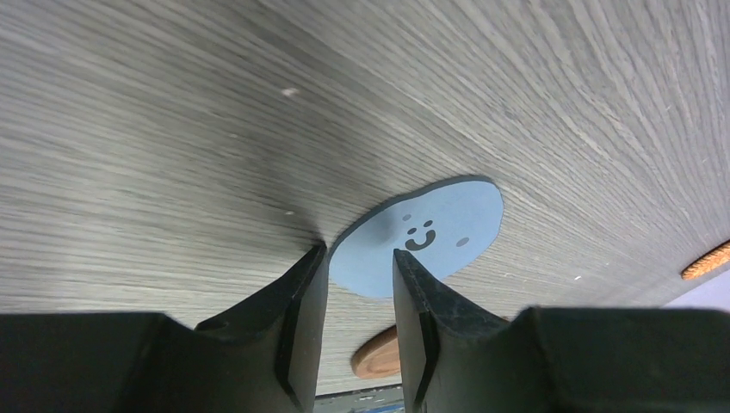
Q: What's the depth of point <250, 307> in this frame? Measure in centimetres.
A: About 8.3 cm
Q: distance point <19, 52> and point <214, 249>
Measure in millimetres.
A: About 73 mm
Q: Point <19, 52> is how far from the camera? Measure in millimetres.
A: About 67 mm
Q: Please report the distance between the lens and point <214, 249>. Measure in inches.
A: About 5.0 in
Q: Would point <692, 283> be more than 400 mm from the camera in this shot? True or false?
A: True
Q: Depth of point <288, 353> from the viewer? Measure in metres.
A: About 0.072 m
